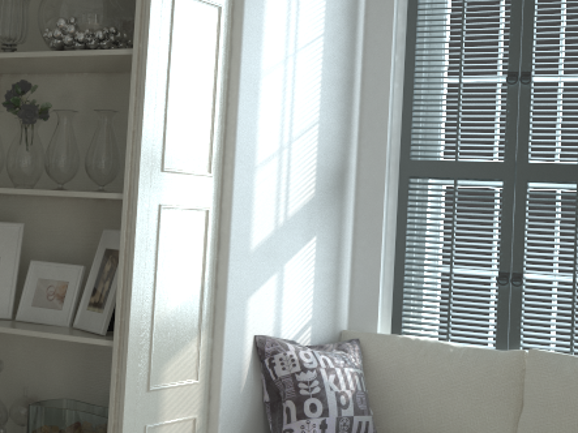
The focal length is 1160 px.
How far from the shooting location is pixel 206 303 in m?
3.46

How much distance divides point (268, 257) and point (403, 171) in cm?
66

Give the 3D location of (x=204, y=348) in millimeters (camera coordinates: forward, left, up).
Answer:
(3459, 249, -389)

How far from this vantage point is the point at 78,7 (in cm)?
339

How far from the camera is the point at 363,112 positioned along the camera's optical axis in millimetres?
4162

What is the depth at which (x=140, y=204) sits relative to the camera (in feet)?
10.4

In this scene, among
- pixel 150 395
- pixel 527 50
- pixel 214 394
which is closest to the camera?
pixel 150 395

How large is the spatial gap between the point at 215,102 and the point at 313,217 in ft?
2.14

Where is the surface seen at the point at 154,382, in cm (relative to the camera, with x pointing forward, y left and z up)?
(327, 37, -46)

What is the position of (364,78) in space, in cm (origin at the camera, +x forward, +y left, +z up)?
(416, -27, 50)

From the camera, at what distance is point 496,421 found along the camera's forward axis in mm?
3707

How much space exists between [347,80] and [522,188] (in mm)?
732

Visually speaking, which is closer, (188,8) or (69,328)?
(188,8)

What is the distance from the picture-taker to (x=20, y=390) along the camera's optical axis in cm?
387

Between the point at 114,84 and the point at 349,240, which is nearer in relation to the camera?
the point at 114,84

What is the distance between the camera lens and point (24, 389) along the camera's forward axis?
12.4 feet

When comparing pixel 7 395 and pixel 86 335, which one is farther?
pixel 7 395

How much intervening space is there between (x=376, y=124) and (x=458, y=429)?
1.11 meters

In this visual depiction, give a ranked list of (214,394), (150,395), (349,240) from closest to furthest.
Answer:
(150,395) → (214,394) → (349,240)

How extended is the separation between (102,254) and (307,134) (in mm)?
801

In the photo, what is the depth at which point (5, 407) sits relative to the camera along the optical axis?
3.79 meters

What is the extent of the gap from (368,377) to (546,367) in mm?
617

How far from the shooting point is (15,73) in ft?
12.9
